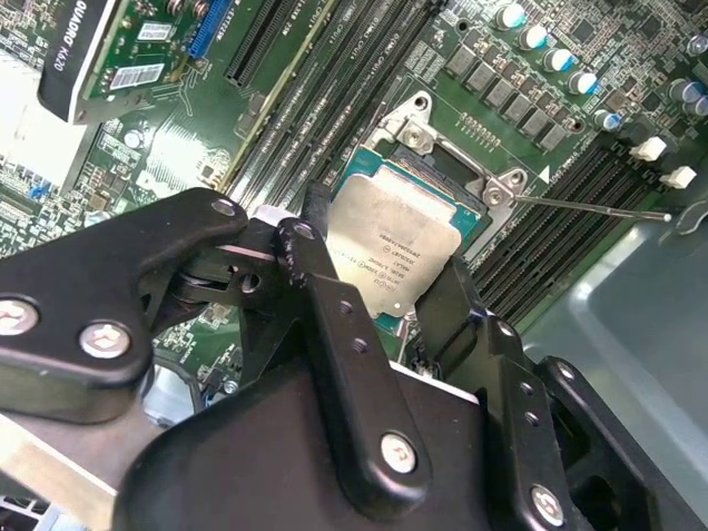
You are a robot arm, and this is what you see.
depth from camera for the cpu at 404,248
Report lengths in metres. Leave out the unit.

0.141

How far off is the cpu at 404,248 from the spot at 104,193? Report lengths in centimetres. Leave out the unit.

14.9

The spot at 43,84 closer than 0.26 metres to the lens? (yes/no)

Yes.

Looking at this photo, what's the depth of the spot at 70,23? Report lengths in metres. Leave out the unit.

0.111

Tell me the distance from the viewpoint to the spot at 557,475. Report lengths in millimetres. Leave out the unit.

74

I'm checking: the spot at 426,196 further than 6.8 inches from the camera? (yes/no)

No.

